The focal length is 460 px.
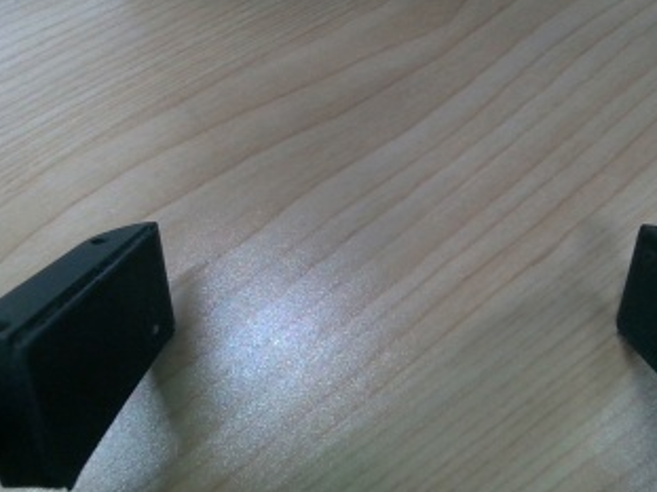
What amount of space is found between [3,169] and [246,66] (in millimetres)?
69

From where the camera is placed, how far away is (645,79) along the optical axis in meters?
0.122

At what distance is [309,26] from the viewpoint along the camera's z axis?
0.136 m

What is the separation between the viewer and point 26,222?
11.9cm

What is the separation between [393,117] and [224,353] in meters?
0.074

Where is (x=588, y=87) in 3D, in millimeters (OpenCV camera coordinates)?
(73, -44, 122)

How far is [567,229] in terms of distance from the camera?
0.354ft

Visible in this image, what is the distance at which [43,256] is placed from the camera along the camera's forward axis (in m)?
0.115

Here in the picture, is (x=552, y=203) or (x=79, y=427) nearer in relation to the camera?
(x=79, y=427)

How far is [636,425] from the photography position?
0.300ft

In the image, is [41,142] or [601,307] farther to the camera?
[41,142]

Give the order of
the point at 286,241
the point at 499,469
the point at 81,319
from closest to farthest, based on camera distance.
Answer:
the point at 81,319, the point at 499,469, the point at 286,241

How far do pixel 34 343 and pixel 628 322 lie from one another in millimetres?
104

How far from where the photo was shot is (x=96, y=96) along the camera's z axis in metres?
0.131

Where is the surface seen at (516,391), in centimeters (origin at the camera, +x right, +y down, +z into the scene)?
(4.1, 3.2, 9.6)

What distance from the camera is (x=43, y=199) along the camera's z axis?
12.1 cm

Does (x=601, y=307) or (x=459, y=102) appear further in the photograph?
(x=459, y=102)

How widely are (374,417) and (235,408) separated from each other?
0.030m

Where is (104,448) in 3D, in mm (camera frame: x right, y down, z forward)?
(-46, 42, 98)

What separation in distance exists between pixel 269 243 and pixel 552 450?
77 millimetres

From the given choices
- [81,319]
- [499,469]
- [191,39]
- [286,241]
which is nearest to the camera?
[81,319]

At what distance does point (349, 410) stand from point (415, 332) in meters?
0.022

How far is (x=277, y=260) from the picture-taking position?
0.362ft
